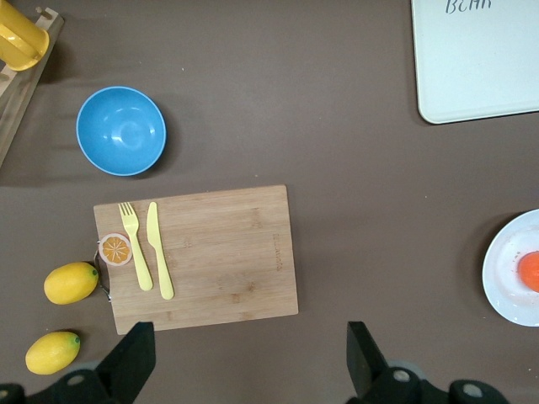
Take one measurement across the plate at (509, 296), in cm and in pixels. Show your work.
Real size ≈ 18.9 cm
Edges: (510, 221), (510, 321)
Size in the image = 321 - 221 = 100 px
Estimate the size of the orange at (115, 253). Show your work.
Real size ≈ 5.6 cm
Edges: (115, 233), (115, 265)
Size in the image = 265 - 233 = 32 px
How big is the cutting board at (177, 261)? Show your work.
Real size ≈ 32.1 cm
Edges: (108, 269), (291, 249)
Size in the image = √((291 - 108)² + (269 - 249)²) = 184 px
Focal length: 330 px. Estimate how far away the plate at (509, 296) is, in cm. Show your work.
Distance from the camera = focal length · real size / size in the image = 330 · 18.9 / 100 = 62.4 cm
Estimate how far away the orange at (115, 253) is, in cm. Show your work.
Distance from the camera = focal length · real size / size in the image = 330 · 5.6 / 32 = 57.7 cm
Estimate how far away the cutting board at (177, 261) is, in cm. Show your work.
Distance from the camera = focal length · real size / size in the image = 330 · 32.1 / 184 = 57.6 cm
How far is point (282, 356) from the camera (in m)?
0.616
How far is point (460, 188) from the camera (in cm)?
58.9
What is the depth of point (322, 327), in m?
0.612
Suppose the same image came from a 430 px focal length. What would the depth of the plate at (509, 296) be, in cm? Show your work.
Distance from the camera = focal length · real size / size in the image = 430 · 18.9 / 100 = 81.3 cm
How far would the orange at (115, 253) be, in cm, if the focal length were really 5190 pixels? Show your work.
Distance from the camera = focal length · real size / size in the image = 5190 · 5.6 / 32 = 908.2 cm
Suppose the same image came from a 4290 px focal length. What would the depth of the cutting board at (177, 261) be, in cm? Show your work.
Distance from the camera = focal length · real size / size in the image = 4290 · 32.1 / 184 = 748.4 cm
